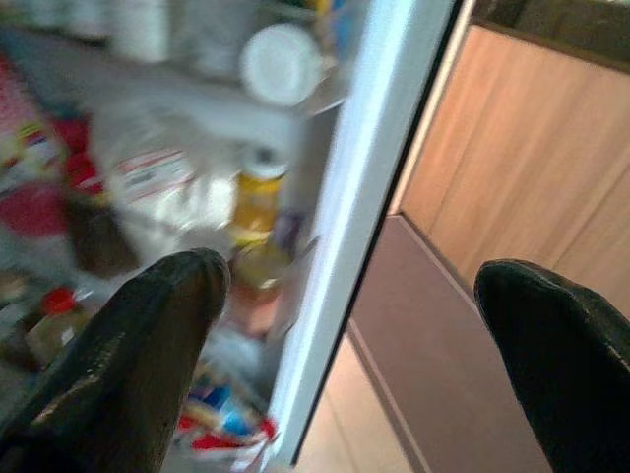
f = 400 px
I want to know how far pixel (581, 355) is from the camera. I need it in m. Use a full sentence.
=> The distance between the lens and pixel (581, 355) is 0.067 m.
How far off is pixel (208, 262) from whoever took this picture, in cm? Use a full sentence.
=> The range from the camera to pixel (208, 262) is 9.2 cm.
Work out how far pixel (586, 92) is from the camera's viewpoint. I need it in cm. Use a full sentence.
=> The camera sees pixel (586, 92) at a depth of 94.6 cm.
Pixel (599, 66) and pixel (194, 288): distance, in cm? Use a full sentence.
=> A string stretched from pixel (599, 66) to pixel (194, 288) would measure 114.2 cm.
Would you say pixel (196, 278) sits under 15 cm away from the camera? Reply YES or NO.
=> YES
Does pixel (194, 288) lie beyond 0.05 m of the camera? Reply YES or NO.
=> YES
